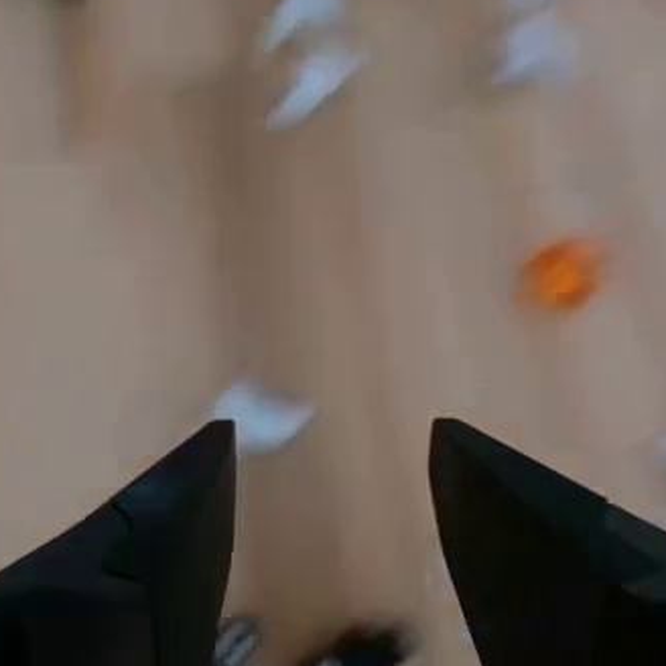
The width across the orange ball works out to 26 millimetres.
